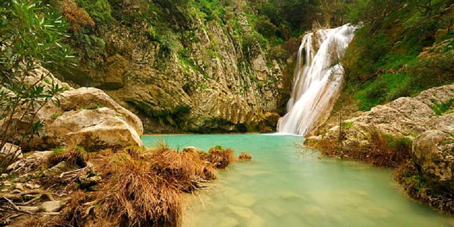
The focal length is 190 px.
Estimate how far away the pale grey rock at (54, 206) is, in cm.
191.0
